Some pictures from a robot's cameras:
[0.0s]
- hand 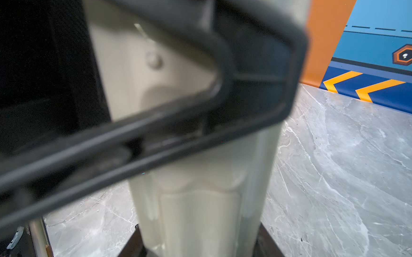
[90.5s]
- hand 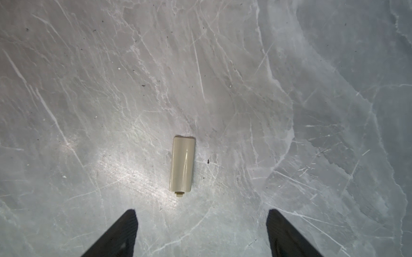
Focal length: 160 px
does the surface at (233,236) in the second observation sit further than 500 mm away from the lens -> Nope.
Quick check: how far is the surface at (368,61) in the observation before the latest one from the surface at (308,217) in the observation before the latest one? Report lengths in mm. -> 417
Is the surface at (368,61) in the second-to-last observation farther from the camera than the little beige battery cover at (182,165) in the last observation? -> Yep.
